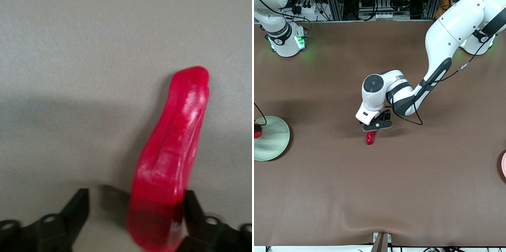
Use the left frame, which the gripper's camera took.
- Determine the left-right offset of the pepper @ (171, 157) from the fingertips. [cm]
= right 2.5
